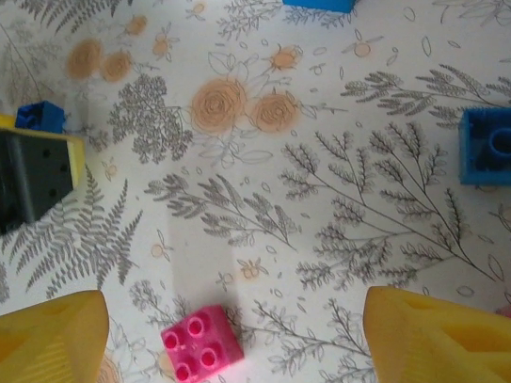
If the pink lego at pixel 202,346 and the blue brick at pixel 43,116 were both pushed rightward across the camera's view, which of the pink lego at pixel 202,346 or the blue brick at pixel 43,116 would be in the lead?
The pink lego.
From the viewpoint of someone standing in front of the camera but facing toward the lens, on which side, left or right, does the pink lego at pixel 202,346 sit relative to the blue brick at pixel 43,116?
Left.
Considering only the pink lego at pixel 202,346 and the blue brick at pixel 43,116, is the blue brick at pixel 43,116 in the background or the foreground?
The background.
